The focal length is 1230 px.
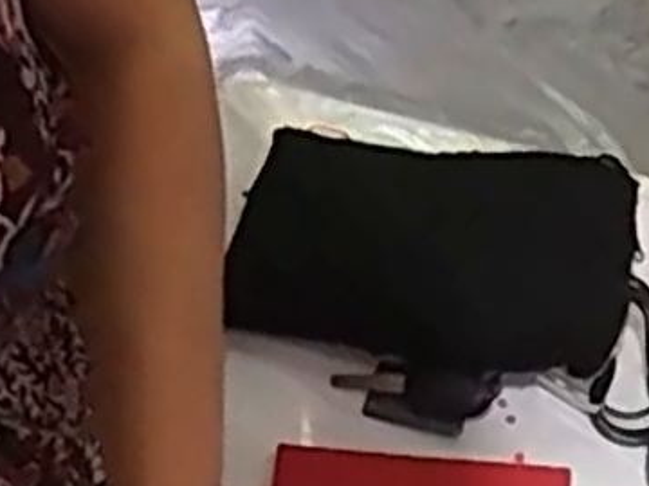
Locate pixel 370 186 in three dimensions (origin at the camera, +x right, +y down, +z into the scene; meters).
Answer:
(0.023, -0.027, 0.610)

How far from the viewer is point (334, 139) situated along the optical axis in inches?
24.85

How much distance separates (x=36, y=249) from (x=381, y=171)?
9.46 inches

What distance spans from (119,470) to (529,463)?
216 mm

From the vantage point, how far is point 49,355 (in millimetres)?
486

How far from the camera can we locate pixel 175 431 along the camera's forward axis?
44.4cm

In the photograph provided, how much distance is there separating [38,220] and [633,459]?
310mm

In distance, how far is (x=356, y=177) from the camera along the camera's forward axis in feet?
2.02

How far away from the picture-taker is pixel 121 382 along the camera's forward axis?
1.451ft

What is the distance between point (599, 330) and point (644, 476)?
0.08 metres

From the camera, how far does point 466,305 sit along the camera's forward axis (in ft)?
1.85

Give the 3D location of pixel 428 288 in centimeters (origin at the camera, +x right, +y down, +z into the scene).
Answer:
(4.9, 2.1, 57.3)

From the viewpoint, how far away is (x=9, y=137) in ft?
1.24

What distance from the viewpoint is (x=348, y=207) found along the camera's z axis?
61.0 cm

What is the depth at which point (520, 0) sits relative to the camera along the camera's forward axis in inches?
63.13

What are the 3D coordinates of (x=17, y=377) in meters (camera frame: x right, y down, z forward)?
(-0.115, 0.051, 0.475)

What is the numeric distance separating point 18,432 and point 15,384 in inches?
0.76

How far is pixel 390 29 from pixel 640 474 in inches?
43.26
